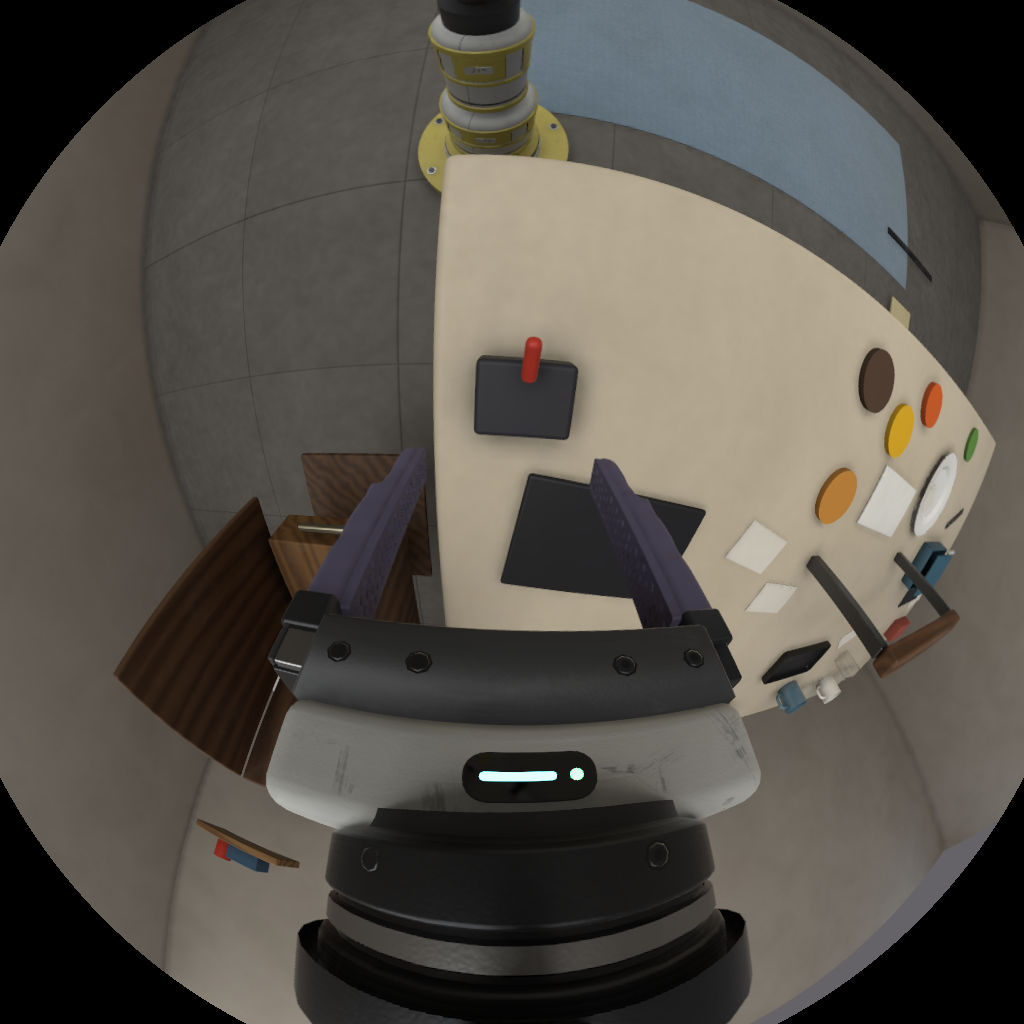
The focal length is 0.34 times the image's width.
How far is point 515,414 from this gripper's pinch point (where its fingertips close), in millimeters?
185

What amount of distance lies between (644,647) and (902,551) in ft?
3.909

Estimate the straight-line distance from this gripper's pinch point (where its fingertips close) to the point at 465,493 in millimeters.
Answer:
263

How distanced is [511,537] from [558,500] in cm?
8.5

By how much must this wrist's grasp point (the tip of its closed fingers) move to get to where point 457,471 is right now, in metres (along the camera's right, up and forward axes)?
(-0.064, 0.027, 0.241)

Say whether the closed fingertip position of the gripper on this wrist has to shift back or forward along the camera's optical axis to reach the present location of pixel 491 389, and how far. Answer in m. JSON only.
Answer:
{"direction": "forward", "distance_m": 0.155}

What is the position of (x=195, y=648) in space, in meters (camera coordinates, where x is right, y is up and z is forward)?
(-0.478, -0.206, 0.341)

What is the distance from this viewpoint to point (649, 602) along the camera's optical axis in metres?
0.094

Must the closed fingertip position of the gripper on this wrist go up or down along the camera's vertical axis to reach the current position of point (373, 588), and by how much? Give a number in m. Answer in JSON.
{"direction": "down", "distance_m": 0.043}

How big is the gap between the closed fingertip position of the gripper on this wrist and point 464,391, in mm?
223

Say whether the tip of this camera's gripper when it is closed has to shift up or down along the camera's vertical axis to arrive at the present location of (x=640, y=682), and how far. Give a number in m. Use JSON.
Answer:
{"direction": "down", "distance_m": 0.052}

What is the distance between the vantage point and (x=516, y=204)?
0.809 ft

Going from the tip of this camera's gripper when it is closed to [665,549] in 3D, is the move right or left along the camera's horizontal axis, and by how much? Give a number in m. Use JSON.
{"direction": "right", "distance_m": 0.051}

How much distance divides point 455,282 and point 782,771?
8.687 ft

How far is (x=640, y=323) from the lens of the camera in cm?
31.4

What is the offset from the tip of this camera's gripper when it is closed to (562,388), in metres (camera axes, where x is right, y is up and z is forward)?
(0.050, 0.099, 0.155)

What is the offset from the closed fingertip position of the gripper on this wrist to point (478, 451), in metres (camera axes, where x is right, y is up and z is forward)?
(-0.037, 0.048, 0.228)

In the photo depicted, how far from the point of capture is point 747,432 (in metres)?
0.378

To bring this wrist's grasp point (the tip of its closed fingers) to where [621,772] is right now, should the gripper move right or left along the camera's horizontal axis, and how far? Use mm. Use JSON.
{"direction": "right", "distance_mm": 17}

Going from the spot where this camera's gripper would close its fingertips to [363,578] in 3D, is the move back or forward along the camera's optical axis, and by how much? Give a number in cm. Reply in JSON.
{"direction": "back", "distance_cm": 8.1}
